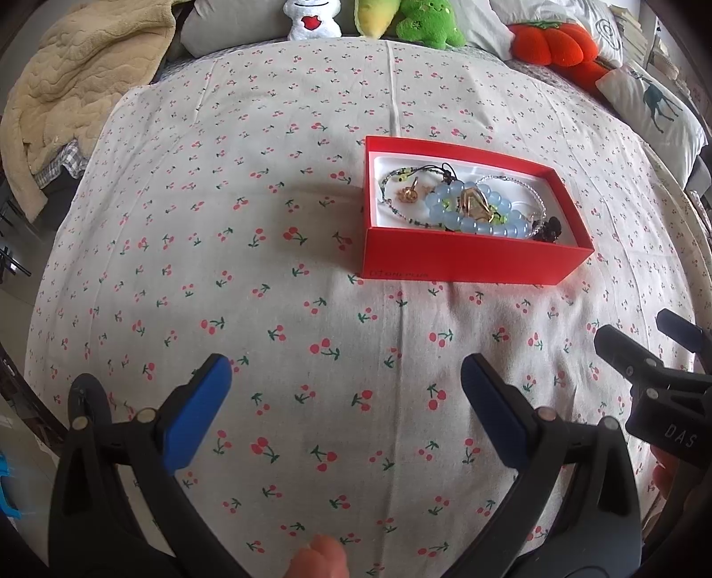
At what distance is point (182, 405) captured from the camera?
2.66 inches

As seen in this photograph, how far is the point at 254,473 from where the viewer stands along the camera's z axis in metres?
0.128

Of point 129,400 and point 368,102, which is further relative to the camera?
point 368,102

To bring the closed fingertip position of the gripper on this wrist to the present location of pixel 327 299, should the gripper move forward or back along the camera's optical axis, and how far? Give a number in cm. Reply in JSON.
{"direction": "forward", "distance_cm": 5.0}

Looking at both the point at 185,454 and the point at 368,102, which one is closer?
the point at 185,454

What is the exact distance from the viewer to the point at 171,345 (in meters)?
0.166

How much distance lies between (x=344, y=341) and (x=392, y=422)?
6.0 cm

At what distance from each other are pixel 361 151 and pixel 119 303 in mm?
269

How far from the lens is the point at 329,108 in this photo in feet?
0.933

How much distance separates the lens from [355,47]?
0.320 m

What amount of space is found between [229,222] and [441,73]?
37.0 cm

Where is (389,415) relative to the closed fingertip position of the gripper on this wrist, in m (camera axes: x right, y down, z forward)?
(0.027, 0.046, 0.017)

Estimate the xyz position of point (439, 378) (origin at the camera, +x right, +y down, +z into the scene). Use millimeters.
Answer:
(61, 63, 159)

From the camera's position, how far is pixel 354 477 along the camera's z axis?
0.417 ft

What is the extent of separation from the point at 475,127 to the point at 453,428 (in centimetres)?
31.6

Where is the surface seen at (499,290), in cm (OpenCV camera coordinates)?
(11.8, 0.8, 18.4)

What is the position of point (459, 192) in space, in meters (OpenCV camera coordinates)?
(0.078, -0.059, 0.166)

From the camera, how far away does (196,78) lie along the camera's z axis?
32.4cm

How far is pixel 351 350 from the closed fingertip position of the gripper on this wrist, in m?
0.039

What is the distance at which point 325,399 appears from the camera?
0.504ft

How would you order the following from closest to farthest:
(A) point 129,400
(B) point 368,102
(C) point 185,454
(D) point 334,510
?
(C) point 185,454 → (D) point 334,510 → (A) point 129,400 → (B) point 368,102

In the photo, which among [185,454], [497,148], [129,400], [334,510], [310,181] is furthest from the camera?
[497,148]

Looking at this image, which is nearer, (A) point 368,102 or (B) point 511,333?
(B) point 511,333

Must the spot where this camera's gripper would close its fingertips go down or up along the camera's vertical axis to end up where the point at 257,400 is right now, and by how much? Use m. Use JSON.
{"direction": "down", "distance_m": 0.040}

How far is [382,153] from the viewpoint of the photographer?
0.194 metres

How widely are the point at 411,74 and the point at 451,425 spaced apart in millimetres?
426

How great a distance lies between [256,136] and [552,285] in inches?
13.10
